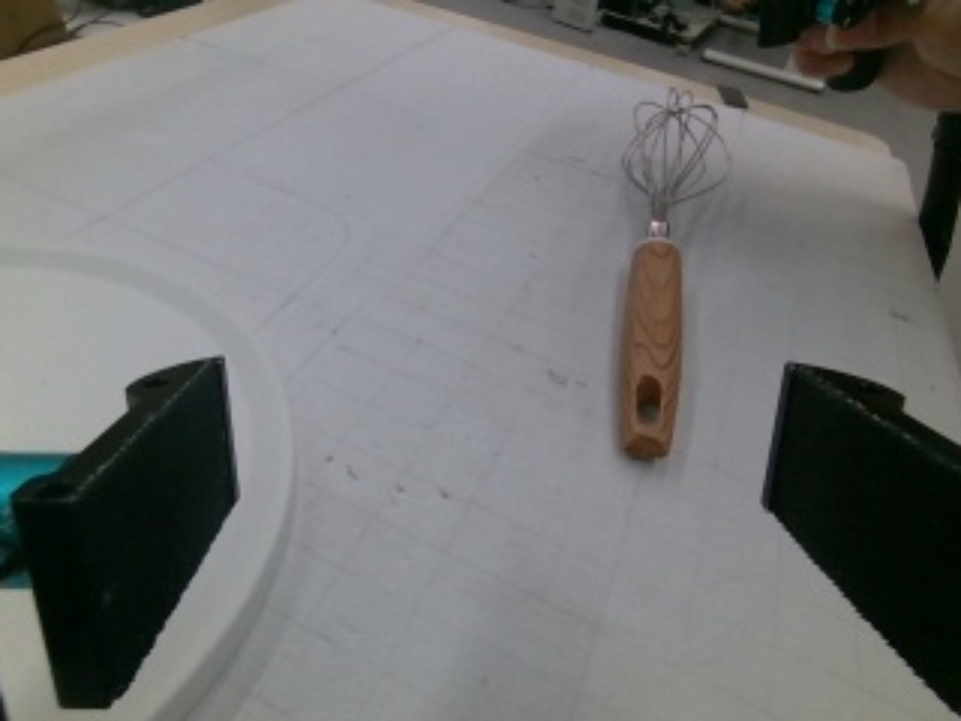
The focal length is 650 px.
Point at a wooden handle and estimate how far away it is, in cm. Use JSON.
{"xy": [653, 292], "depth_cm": 27.2}
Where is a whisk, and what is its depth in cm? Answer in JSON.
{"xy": [668, 166], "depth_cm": 41.6}
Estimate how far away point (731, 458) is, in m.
0.238
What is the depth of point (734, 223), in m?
0.372
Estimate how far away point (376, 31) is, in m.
0.526
